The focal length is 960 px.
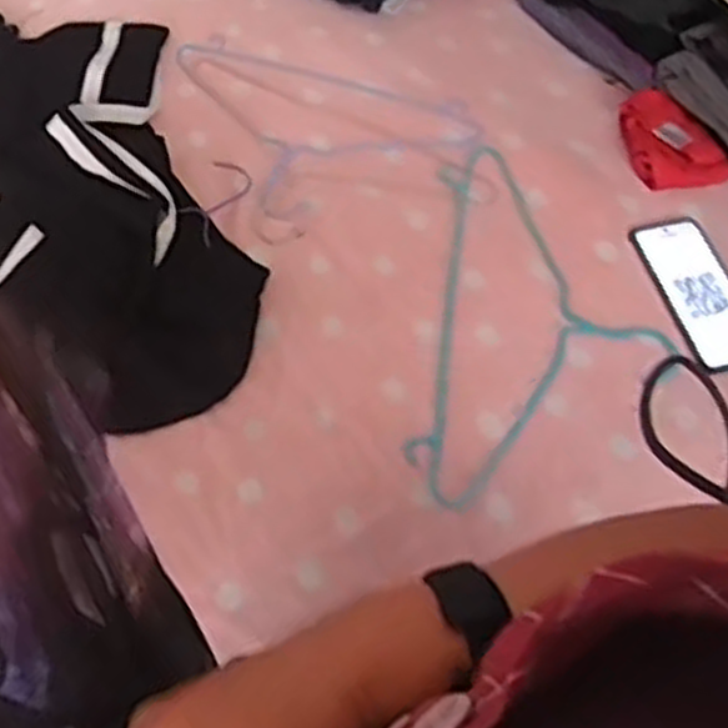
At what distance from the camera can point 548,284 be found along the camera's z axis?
102.8 centimetres

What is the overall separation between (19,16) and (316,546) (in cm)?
78.5

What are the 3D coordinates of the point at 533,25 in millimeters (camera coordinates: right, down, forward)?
(221, -440, 1220)

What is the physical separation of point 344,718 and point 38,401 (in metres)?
0.209

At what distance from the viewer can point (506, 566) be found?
44.8 cm

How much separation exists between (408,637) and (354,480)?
519 millimetres

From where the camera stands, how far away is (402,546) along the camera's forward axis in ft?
2.960

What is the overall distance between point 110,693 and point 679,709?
0.227m

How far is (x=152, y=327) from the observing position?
91.7 centimetres

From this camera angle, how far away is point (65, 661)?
41.4 centimetres

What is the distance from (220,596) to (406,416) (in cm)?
23.3

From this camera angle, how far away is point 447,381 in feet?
3.187

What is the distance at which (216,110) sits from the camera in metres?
1.119

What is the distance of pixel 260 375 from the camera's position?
3.153 ft

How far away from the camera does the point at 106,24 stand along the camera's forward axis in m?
1.168

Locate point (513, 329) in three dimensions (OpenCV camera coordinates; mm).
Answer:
(146, -41, 998)

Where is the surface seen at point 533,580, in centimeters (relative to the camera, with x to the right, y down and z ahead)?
(6.8, 8.5, 43.7)

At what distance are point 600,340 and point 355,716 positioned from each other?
0.660 meters
